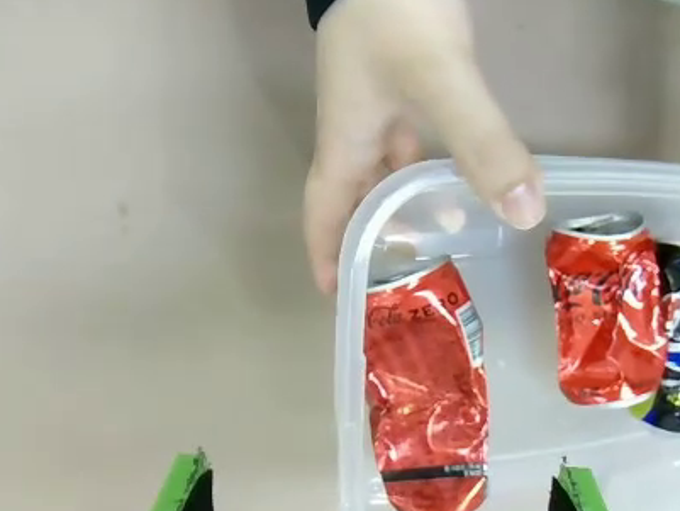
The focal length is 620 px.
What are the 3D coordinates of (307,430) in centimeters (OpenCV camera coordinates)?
(-2.3, 12.3, 42.2)

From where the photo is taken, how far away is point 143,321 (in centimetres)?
39.3

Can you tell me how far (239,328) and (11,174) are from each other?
7.39 inches

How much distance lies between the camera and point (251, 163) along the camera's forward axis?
1.300ft

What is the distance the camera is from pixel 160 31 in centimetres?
37.6

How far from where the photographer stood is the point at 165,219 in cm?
38.9

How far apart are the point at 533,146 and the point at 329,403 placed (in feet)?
0.777

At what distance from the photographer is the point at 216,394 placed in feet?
1.335

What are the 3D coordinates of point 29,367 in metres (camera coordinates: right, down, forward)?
(-0.213, 0.072, 0.380)

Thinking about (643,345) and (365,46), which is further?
(643,345)

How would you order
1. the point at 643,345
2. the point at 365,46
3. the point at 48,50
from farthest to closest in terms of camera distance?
the point at 48,50 > the point at 643,345 > the point at 365,46

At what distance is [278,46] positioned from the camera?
1.285ft

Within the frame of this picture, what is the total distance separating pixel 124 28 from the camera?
371mm

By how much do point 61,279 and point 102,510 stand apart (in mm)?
171

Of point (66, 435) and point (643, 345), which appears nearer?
point (643, 345)

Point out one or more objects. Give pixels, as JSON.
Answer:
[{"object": "red can", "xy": [424, 393]}]

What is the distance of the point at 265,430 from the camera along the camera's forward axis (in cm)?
41.6

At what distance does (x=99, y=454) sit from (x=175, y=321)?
112 millimetres
